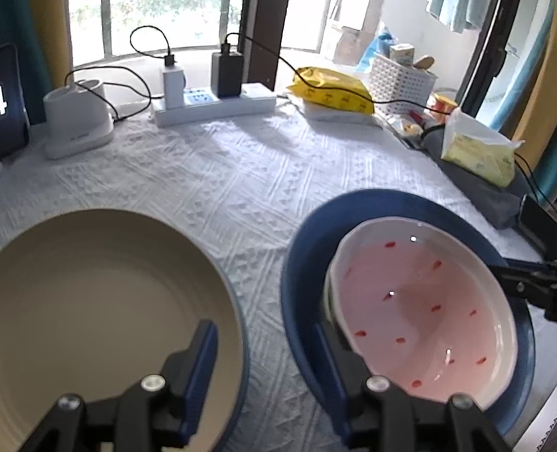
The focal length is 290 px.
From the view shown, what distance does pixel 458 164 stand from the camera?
1.235ft

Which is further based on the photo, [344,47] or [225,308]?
[344,47]

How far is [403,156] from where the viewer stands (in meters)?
0.406

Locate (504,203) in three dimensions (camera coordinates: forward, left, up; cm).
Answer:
(33.0, -32.9, 4.3)

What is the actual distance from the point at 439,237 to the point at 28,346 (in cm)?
28.4

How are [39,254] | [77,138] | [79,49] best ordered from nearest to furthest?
[39,254] < [77,138] < [79,49]

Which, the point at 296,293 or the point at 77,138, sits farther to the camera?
the point at 77,138

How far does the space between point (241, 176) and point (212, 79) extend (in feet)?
0.633

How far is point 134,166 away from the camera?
0.295 metres

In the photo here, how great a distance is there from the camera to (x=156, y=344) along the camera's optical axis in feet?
0.526

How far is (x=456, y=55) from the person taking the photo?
1639 millimetres

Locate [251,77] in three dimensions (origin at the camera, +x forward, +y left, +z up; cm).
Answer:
(53.6, 5.0, 30.5)

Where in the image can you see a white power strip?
(212,102)

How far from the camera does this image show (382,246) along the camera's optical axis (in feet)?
0.553

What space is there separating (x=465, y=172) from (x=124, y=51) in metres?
1.946

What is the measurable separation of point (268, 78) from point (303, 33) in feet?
5.719

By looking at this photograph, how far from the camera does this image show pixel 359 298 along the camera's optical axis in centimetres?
17.5

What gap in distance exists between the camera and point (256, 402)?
155 mm
